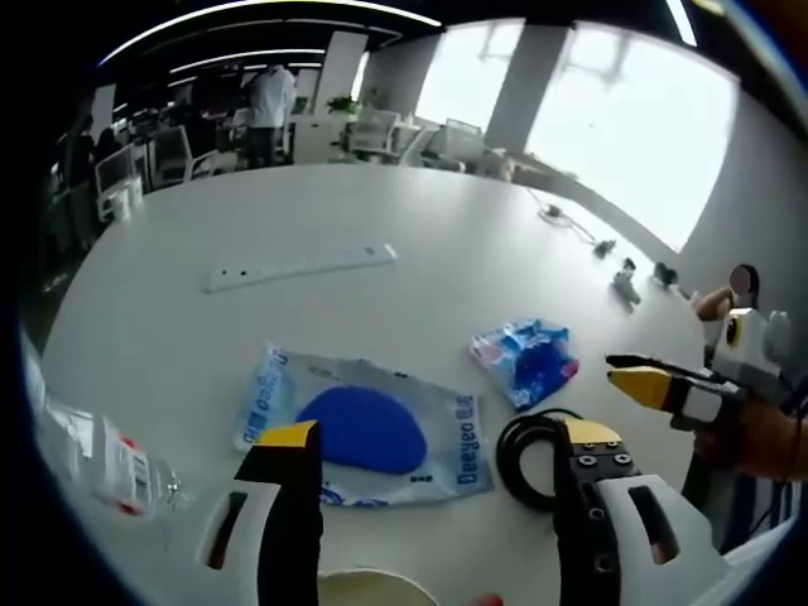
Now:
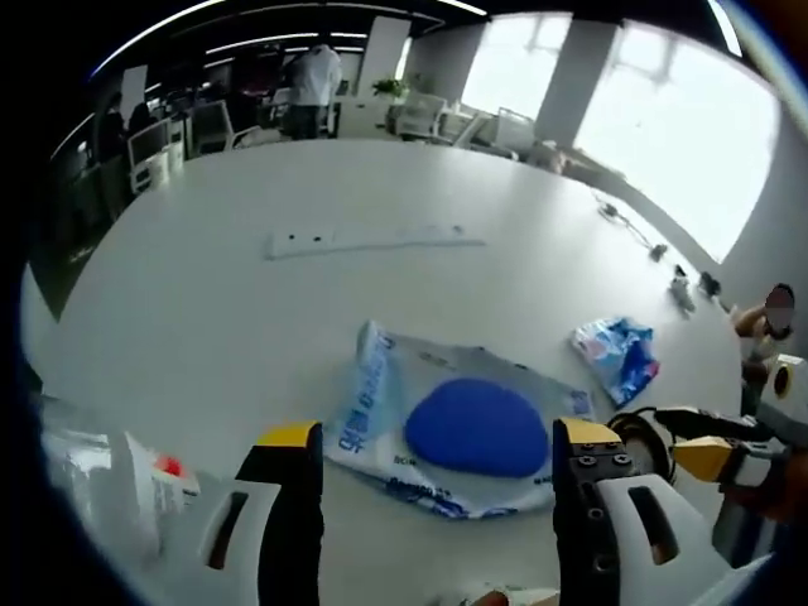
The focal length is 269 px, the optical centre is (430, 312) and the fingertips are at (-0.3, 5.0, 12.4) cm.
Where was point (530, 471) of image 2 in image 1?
[408, 469]
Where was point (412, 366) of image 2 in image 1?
[301, 378]
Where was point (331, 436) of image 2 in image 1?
[237, 432]
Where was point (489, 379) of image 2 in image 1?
[368, 386]
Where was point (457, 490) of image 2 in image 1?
[335, 481]
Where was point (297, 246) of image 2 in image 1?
[228, 281]
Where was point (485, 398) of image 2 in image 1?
[362, 403]
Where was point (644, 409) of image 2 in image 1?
[551, 411]
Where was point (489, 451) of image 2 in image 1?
[362, 448]
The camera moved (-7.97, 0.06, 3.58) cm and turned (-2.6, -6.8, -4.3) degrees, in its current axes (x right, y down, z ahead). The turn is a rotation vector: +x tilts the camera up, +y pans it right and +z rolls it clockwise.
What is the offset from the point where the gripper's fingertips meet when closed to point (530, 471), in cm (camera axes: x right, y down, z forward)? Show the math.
In image 1: (408, 469)
Lens distortion: too large to triangulate
Depth ≈ 16.1 cm
Right of the camera ≈ 7.4 cm
Down from the camera ≈ 11.6 cm
Offset = (right, down, depth) − fingertips = (7.4, 11.6, 16.1) − (-0.3, 5.0, 12.4) = (7.7, 6.6, 3.7) cm
Would closing now pinch that exact spot? no
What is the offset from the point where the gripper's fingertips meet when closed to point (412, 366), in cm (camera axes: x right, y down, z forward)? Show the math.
In image 1: (301, 378)
Lens distortion: too large to triangulate
Depth ≈ 19.6 cm
Right of the camera = (x − centre x) × depth / focal length = (412 − 430) × 19.6 / 269 = -1.3 cm
Down from the camera = (y − centre y) × depth / focal length = (366 − 312) × 19.6 / 269 = 3.9 cm
Offset = (right, down, depth) − fingertips = (-1.3, 3.9, 19.6) − (-0.3, 5.0, 12.4) = (-1.0, -1.1, 7.2) cm
Would closing now pinch that exact spot? no
